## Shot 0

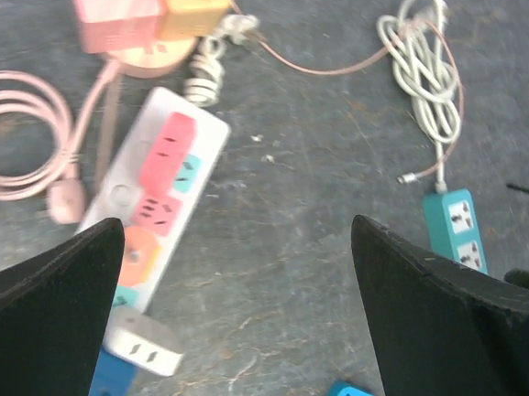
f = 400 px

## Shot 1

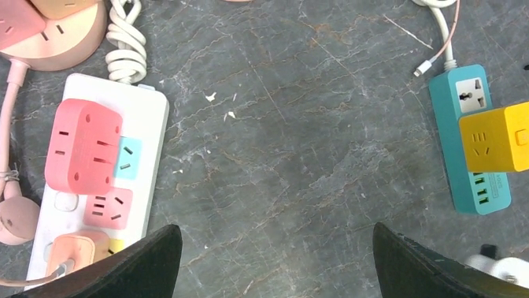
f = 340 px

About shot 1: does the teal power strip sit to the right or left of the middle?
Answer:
right
